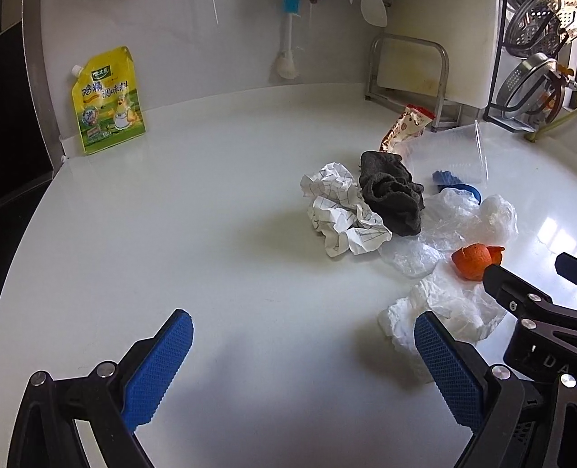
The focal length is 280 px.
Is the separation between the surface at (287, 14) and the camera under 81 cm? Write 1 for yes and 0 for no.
1

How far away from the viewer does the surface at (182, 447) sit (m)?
0.104 m.

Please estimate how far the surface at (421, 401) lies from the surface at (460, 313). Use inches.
2.2 in.

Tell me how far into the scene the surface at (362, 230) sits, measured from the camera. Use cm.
19.0 cm.

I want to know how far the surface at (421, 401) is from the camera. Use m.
0.121 m.

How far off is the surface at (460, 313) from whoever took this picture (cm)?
13.4 cm.

